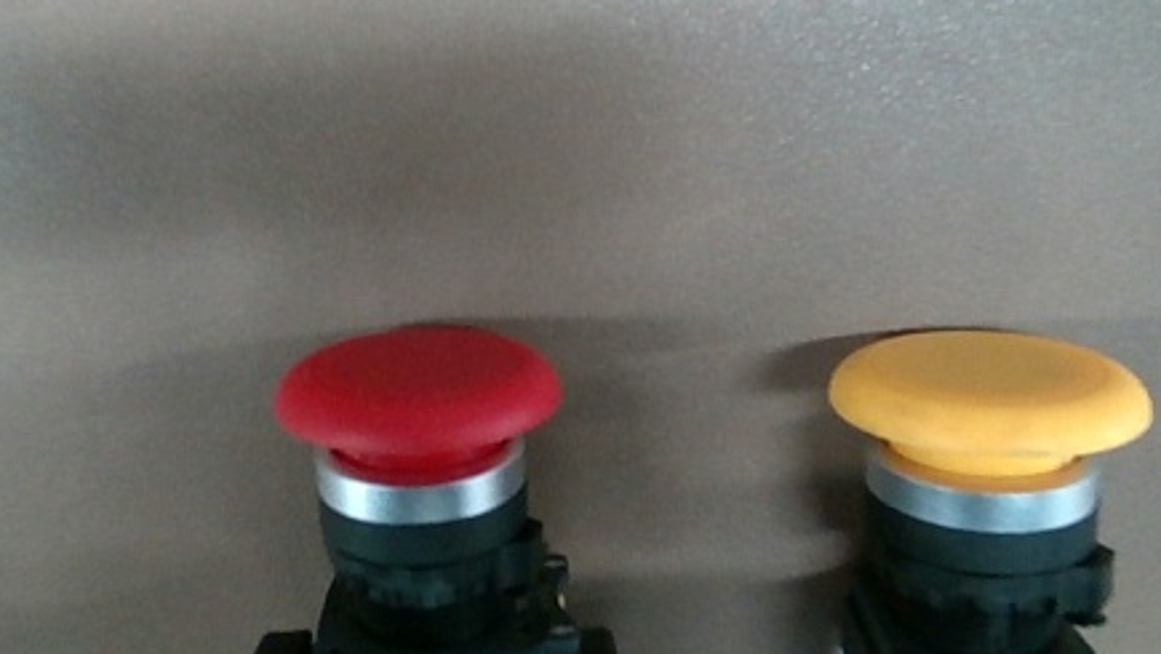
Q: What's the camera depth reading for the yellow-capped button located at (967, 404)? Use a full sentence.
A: The z-distance from the camera to the yellow-capped button located at (967, 404) is 0.13 m.
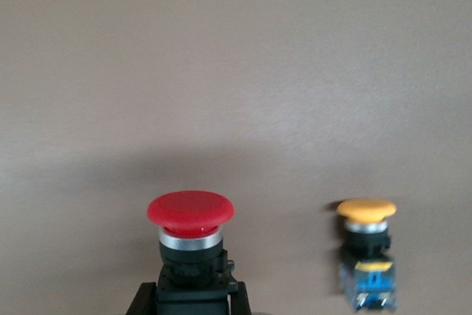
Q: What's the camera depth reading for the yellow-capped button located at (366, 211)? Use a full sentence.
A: The z-distance from the camera to the yellow-capped button located at (366, 211) is 0.22 m.
